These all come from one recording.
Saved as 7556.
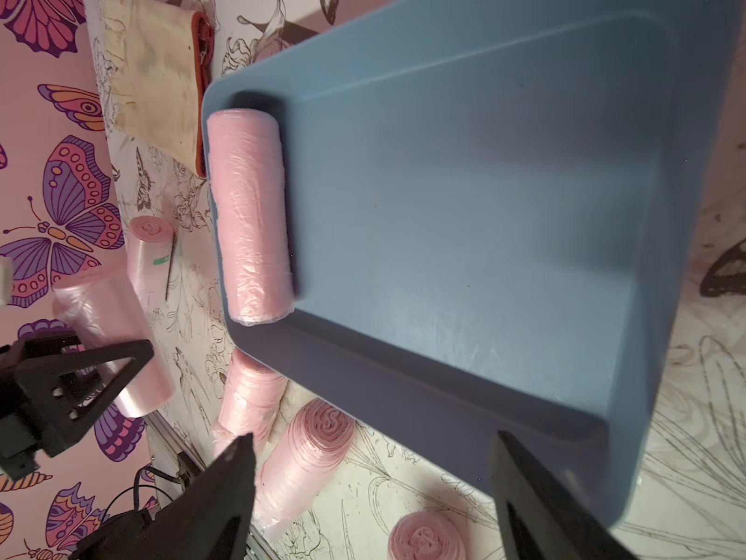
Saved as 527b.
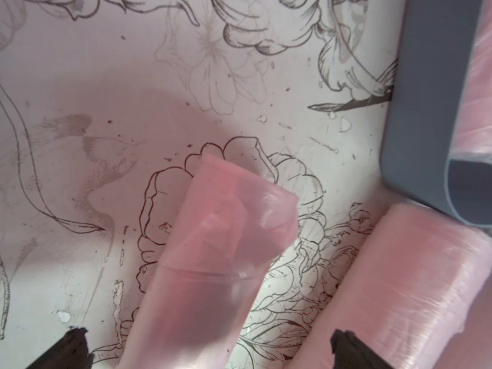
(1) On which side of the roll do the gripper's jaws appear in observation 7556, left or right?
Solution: right
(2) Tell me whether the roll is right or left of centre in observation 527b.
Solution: right
